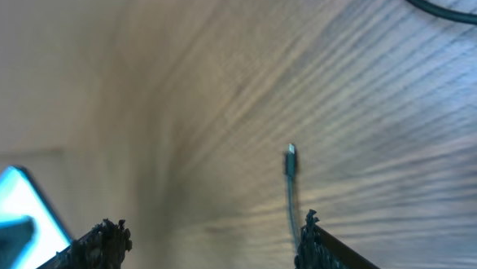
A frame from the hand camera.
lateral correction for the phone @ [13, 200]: left
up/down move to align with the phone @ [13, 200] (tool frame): down by 71 mm
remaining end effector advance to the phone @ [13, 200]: 111 mm
